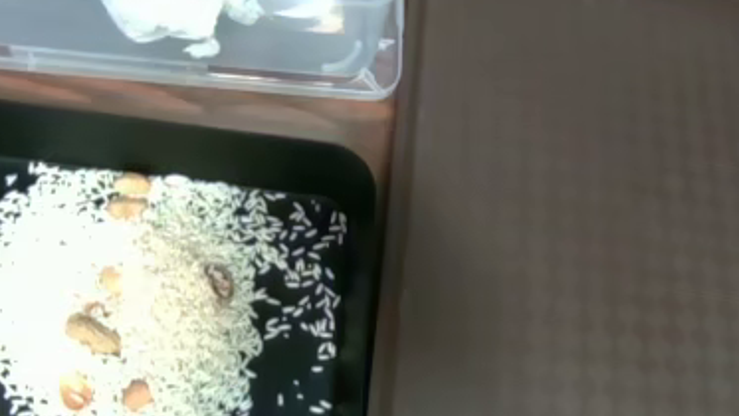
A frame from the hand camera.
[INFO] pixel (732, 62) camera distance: 0.44m.
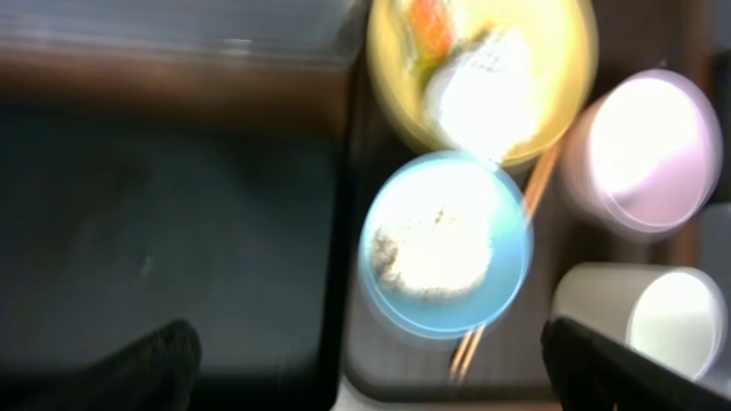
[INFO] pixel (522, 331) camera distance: 0.31m.
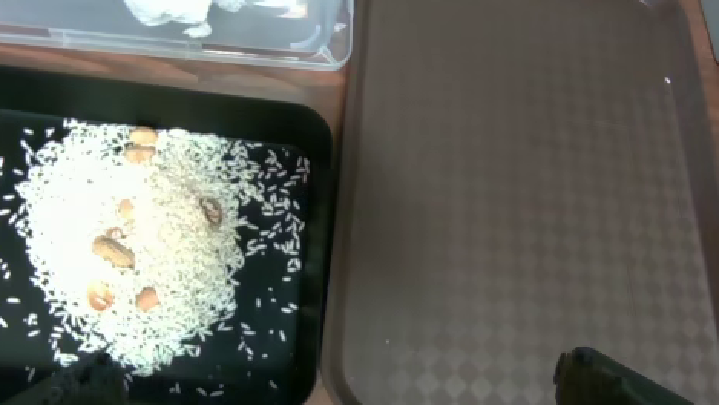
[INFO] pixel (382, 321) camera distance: 0.32m.
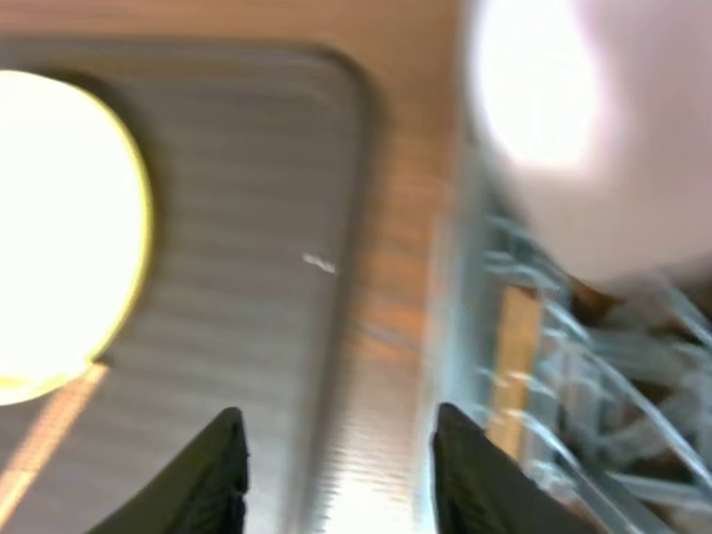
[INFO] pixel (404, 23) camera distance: 0.26m.
